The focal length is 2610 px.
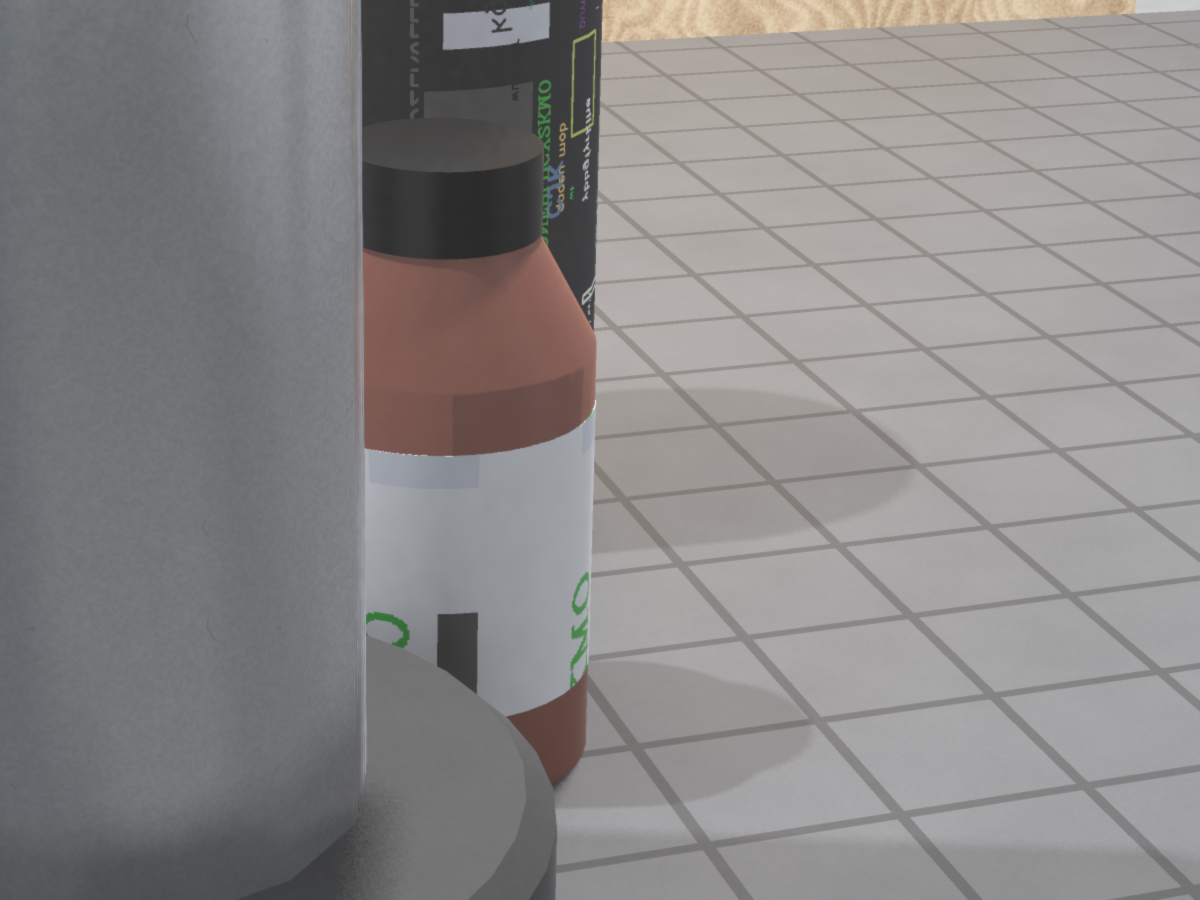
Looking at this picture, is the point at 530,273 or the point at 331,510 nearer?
the point at 331,510

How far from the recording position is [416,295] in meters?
0.38

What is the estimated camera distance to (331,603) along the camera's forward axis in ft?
1.02

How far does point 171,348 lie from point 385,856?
0.247ft

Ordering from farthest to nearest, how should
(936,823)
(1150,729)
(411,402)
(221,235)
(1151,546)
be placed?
(1151,546) → (1150,729) → (936,823) → (411,402) → (221,235)

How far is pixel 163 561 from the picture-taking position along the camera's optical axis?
0.29 m

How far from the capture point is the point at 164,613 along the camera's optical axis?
0.29 metres

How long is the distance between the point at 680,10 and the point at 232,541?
78.8 centimetres

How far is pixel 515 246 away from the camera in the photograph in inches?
14.99

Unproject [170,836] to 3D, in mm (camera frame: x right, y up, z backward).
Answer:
(-50, -45, -302)

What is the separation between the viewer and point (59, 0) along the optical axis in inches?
10.37

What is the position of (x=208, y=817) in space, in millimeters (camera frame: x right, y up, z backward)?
(-46, -43, -304)

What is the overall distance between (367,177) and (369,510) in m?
0.05

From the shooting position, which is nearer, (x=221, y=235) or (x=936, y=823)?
(x=221, y=235)

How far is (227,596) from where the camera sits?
29.6cm

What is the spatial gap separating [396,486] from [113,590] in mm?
96

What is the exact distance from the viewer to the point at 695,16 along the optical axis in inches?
41.67
